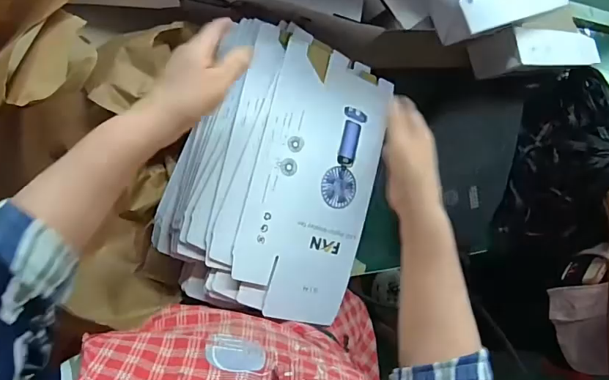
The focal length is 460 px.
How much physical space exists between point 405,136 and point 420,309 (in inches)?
6.65

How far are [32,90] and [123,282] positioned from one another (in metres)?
0.234

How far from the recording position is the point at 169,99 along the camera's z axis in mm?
322

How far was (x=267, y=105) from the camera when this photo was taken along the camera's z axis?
455mm

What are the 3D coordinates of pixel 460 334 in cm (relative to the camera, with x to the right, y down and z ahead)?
(14.7, 13.4, 38.9)

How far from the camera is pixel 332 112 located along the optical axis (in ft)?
1.609

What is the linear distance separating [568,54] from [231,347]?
0.610 m

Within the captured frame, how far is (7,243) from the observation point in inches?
10.20

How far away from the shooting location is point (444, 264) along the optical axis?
41.4 centimetres

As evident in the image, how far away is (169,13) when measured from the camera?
467 mm

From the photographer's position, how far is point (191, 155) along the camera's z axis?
0.446m

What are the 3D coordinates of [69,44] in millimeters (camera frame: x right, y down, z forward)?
(-192, -122, 326)

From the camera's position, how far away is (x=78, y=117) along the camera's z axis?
1.443 ft

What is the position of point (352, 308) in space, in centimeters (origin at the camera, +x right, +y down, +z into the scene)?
(6.3, 15.1, 56.9)

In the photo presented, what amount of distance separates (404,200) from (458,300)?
0.362 ft

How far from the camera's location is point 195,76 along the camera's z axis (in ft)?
1.095
